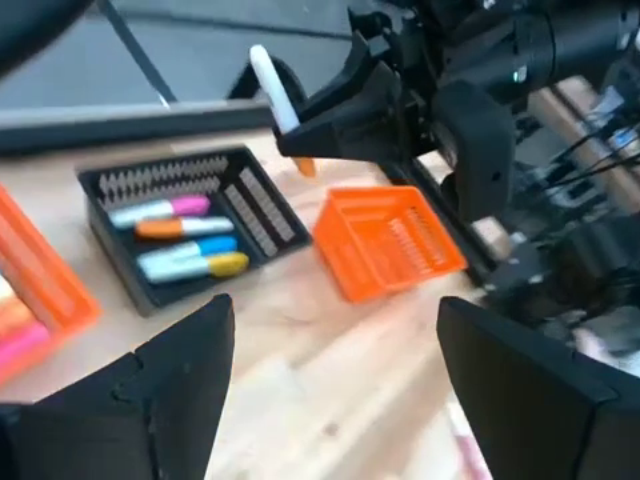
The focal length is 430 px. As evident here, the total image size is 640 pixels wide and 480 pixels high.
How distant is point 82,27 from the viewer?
5.632 feet

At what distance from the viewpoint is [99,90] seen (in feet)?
5.170

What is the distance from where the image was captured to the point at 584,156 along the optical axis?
5.098ft

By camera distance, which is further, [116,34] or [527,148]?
[527,148]

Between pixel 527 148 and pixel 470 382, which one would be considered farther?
pixel 527 148

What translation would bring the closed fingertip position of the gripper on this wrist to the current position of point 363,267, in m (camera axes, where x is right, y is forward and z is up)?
(0.034, 0.287, -0.005)

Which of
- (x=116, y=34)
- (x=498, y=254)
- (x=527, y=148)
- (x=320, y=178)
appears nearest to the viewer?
(x=320, y=178)

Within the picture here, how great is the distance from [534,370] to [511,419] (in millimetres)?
13

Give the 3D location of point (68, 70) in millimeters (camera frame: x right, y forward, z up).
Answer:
(-927, 1545, 627)

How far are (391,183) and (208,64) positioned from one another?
1.767 m

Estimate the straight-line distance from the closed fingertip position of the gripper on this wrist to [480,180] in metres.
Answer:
0.121

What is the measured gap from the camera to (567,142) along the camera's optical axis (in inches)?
63.16

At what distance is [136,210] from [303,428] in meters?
0.213

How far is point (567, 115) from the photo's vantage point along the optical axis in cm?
161.0

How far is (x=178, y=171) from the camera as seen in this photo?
1.137ft

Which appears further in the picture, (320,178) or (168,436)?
(320,178)

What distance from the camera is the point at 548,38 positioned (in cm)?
23.3

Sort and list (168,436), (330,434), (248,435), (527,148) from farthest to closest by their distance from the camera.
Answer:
(527,148) → (330,434) → (248,435) → (168,436)

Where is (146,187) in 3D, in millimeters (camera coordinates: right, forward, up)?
(-137, 333, 41)

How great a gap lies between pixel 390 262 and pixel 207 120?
25.4cm

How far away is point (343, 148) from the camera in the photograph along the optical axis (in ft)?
0.848

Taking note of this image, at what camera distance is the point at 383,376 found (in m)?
0.399

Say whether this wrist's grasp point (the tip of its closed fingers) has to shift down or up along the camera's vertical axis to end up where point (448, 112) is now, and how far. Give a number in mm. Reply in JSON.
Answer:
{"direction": "up", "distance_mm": 75}

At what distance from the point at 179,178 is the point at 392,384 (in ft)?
0.868

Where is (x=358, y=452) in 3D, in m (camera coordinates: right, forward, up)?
(0.030, 0.339, -0.168)

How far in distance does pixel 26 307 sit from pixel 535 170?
9.889ft

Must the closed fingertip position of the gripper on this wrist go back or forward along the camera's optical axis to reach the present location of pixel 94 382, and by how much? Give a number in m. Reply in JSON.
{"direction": "back", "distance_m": 0.048}
